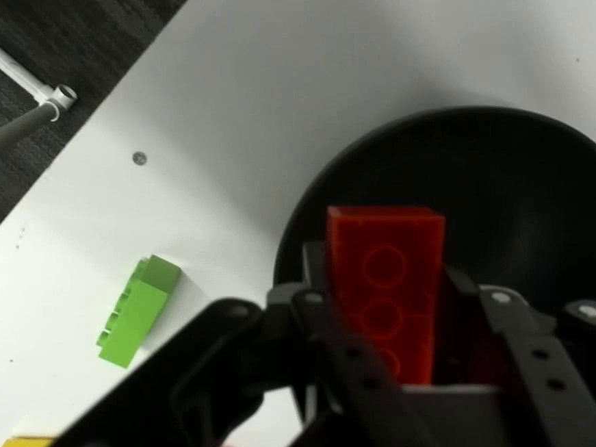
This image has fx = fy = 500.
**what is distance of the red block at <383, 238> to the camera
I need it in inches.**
6.1 inches.

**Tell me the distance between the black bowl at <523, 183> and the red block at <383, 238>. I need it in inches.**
6.0 inches.

